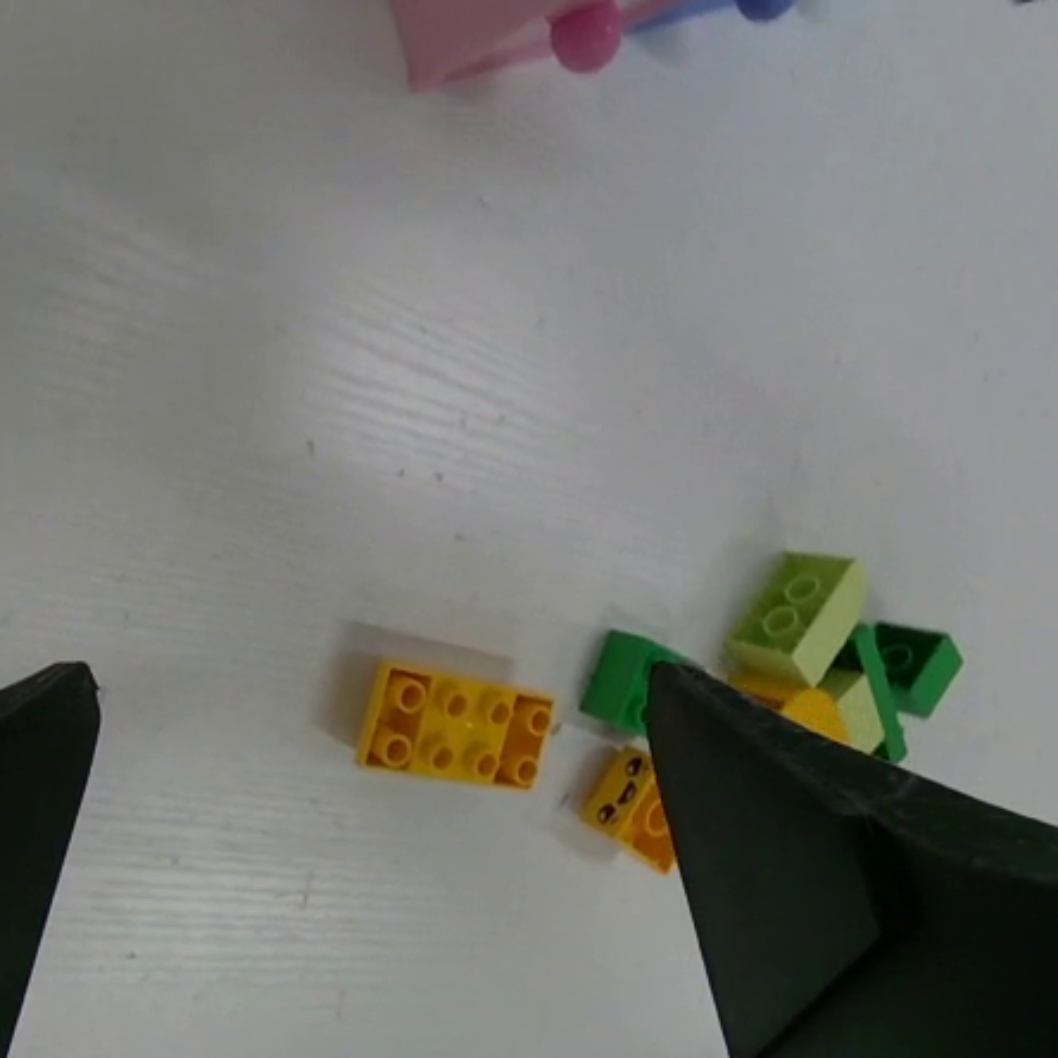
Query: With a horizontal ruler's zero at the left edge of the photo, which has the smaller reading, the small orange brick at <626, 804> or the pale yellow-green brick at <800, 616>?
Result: The small orange brick
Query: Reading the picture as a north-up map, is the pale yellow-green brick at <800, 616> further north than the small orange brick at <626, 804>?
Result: Yes
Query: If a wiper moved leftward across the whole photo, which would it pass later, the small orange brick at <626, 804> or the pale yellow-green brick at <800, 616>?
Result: The small orange brick
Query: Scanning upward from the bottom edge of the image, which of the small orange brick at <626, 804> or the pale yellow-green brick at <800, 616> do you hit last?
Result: The pale yellow-green brick
